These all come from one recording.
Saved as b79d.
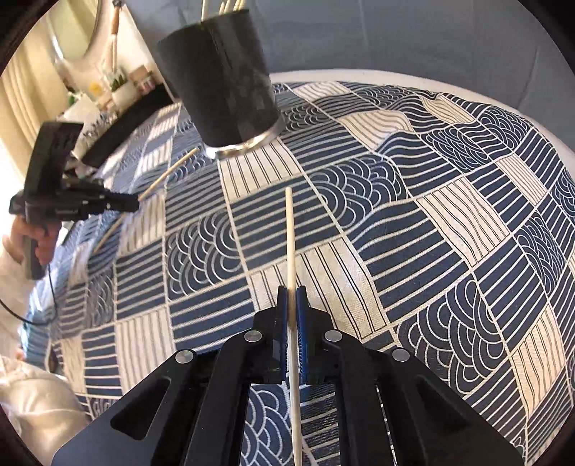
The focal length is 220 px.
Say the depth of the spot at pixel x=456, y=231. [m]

Estimated at 0.133 metres.

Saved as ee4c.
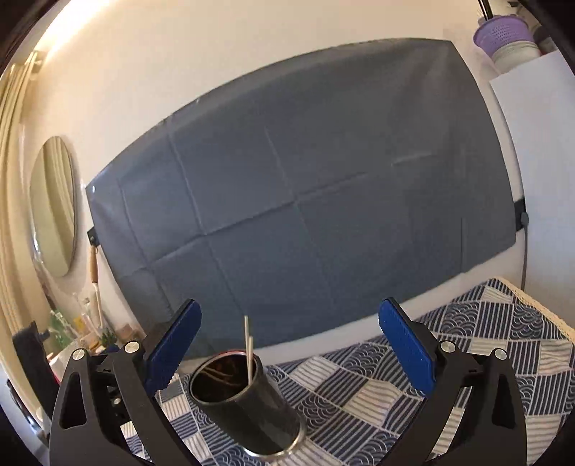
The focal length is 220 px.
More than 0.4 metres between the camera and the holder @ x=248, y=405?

No

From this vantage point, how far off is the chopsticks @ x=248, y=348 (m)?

Close to 0.257 metres.

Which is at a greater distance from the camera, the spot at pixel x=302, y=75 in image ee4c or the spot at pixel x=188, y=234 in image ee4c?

The spot at pixel x=188, y=234 in image ee4c, I'd say.

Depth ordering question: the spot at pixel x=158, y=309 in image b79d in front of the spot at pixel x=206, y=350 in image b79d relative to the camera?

No

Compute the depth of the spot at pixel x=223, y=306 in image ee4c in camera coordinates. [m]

Roughly 0.487 metres.

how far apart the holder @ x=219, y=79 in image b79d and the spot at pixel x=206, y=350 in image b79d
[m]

Somewhere around 0.230 metres.

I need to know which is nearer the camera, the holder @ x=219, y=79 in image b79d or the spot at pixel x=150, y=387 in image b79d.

Should be the spot at pixel x=150, y=387 in image b79d.

